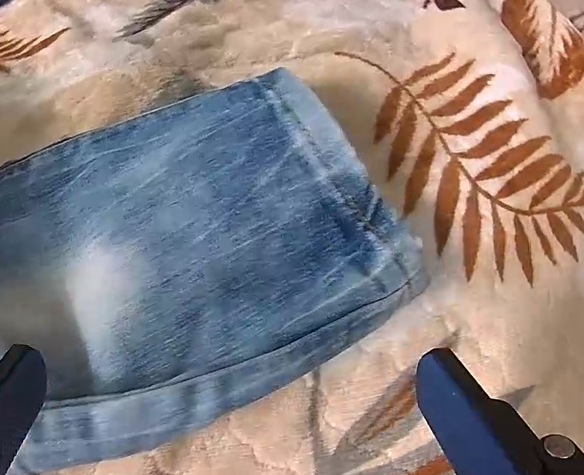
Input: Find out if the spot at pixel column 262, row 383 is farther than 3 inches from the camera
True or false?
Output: True.
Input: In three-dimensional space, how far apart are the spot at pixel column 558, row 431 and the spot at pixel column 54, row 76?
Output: ~13.2 inches.
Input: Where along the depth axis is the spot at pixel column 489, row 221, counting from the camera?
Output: ~8.7 inches.
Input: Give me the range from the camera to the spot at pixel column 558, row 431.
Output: ~7.3 inches.
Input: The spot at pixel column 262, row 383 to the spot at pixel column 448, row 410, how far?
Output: ~2.9 inches.
